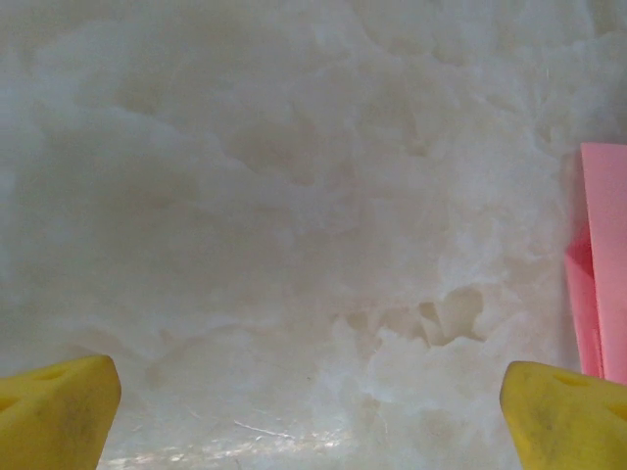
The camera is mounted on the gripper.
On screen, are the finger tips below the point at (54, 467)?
No

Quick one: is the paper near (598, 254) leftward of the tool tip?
No

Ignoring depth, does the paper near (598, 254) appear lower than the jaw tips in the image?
No

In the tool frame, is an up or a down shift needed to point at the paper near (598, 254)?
down

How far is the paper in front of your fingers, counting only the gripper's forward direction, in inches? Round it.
4

